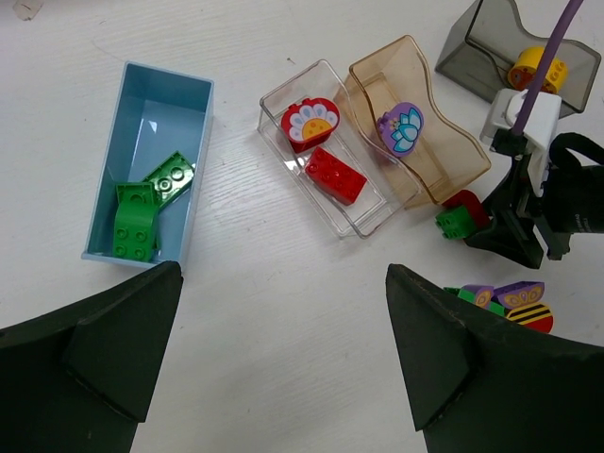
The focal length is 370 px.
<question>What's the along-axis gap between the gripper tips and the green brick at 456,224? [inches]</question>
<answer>7.0 in.</answer>
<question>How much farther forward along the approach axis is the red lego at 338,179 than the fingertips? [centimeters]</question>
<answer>20.4 cm.</answer>
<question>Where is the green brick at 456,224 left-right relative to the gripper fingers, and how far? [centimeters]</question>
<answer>17.9 cm to the right.</answer>
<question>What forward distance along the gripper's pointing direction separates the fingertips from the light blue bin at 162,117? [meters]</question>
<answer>0.244 m.</answer>
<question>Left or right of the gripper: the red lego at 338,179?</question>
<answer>Right.</answer>
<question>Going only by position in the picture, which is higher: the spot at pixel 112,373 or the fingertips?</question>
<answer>The fingertips.</answer>
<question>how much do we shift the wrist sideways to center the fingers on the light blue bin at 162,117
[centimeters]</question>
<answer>13.1 cm to the left.</answer>
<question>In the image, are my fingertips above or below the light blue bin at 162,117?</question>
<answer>Below.</answer>
